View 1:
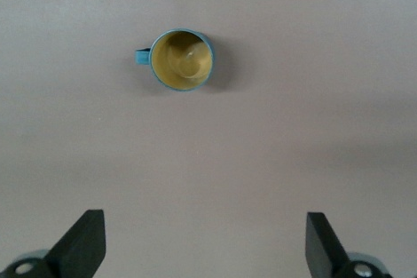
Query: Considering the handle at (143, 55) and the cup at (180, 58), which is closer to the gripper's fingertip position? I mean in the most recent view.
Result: The handle.
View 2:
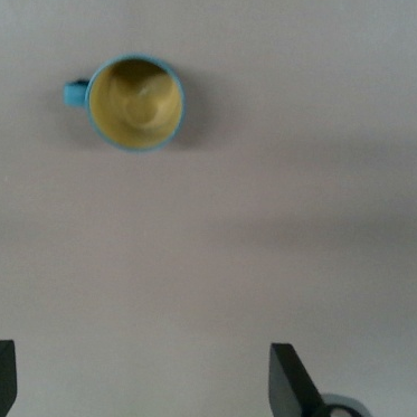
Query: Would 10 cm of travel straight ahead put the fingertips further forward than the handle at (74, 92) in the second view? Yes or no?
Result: No.
